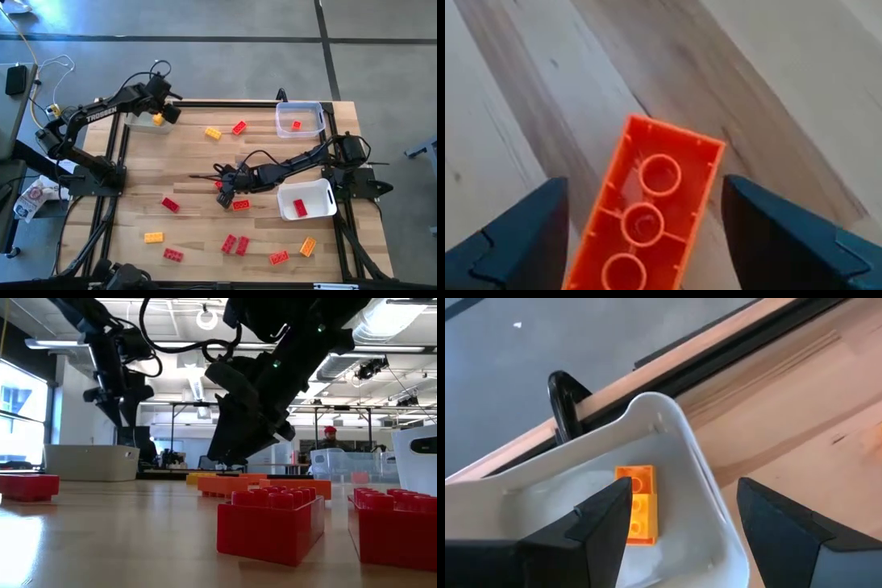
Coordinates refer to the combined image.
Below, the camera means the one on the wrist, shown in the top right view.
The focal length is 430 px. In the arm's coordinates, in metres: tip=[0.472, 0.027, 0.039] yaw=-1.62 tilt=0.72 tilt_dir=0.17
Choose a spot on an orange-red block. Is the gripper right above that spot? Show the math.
Orange-red block: at (644, 228)
Spot straight below the gripper: (657, 204)
Gap right in the picture ≈ -0.005 m
Gap up in the picture ≈ -0.006 m
Picture right, in the arm's axes = (cos(yaw), sin(yaw)) = (cos(-1.62), sin(-1.62)) = (-0.049, -0.999)
Picture up, in the arm's axes = (-sin(yaw), cos(yaw)) = (0.999, -0.049)
Move = gap right * picture right + gap up * picture up = -0.005 * (-0.049, -0.999) + (-0.006) * (0.999, -0.049) = (-0.006, 0.005) m
Target = tip + move = (0.472, 0.027) + (-0.006, 0.005) = (0.466, 0.032) m
Length of the move = sqrt((-0.006)^2 + 0.005^2) = 0.008 m
Lined up (within 0.02 m)? 0.008 < 0.02, so yes
